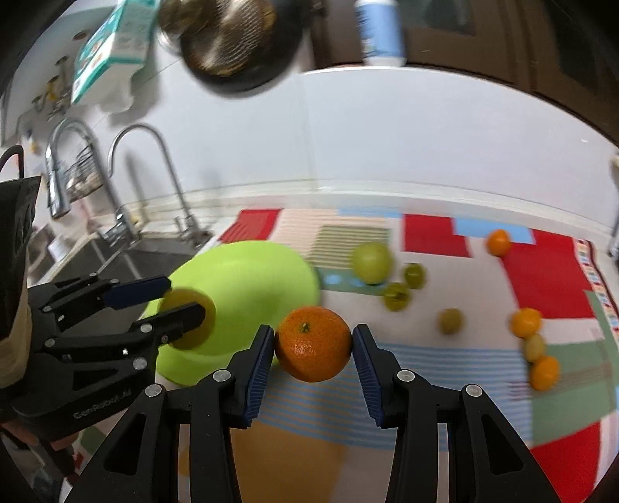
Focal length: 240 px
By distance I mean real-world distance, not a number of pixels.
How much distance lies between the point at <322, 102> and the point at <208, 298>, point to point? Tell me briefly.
Close to 12.5 inches.
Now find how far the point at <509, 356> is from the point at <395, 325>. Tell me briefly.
I get 5.2 inches.
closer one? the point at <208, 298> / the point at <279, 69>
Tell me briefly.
The point at <208, 298> sits closer.
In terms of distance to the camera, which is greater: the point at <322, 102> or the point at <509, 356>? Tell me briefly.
The point at <322, 102> is the more distant one.
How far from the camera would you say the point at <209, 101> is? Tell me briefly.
Its depth is about 12.9 inches.
